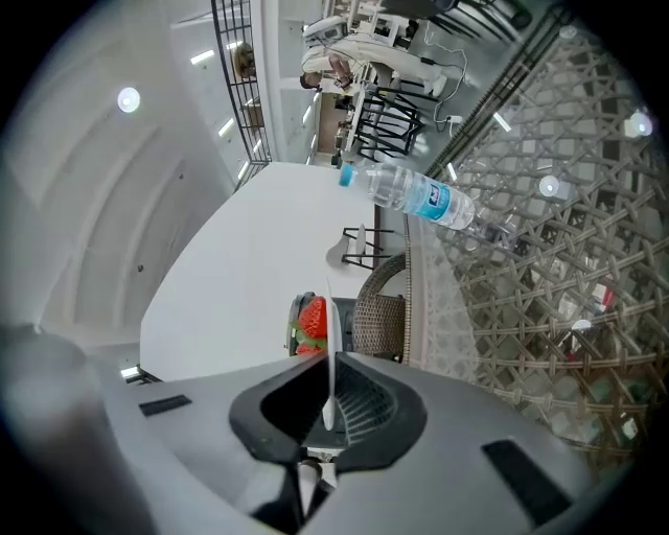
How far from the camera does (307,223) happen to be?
216.7 cm

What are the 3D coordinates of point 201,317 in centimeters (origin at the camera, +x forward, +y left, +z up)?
(162.9, 170.5, -56.2)

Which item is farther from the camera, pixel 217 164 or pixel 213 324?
pixel 217 164

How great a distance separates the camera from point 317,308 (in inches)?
5.05

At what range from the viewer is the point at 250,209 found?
209.5cm

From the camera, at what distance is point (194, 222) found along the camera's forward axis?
443.4 centimetres

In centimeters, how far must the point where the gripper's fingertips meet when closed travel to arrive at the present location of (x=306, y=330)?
2.7

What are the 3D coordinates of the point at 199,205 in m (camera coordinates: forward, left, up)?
(4.314, 4.784, 2.405)

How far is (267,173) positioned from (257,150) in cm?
332.4

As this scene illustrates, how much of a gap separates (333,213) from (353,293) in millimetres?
1211

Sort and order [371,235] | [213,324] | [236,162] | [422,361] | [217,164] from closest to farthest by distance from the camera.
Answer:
1. [422,361]
2. [213,324]
3. [371,235]
4. [217,164]
5. [236,162]

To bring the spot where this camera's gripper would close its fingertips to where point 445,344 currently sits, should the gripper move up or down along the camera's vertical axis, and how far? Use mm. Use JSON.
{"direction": "down", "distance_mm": 69}

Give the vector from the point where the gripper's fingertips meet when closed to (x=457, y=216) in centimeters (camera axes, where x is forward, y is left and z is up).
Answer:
(9.3, -19.6, 14.0)

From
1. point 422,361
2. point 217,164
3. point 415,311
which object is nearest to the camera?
point 422,361

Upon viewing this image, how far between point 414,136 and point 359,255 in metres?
1.68

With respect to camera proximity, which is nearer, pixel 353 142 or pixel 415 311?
pixel 415 311

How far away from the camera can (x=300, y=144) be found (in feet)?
15.69

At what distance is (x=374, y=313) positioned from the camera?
0.71 m

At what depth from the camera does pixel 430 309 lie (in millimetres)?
283

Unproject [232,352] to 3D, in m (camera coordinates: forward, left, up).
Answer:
(1.601, 1.235, -0.964)

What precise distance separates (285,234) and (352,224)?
97.8 cm

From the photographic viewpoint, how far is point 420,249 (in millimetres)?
342

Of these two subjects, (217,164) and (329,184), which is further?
(217,164)

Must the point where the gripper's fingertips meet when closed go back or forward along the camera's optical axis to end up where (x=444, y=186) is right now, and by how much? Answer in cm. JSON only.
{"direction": "forward", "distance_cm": 8.0}

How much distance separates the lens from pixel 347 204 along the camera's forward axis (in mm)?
2363

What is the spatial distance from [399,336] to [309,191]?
2398 millimetres

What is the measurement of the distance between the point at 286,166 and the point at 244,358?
303.7 centimetres
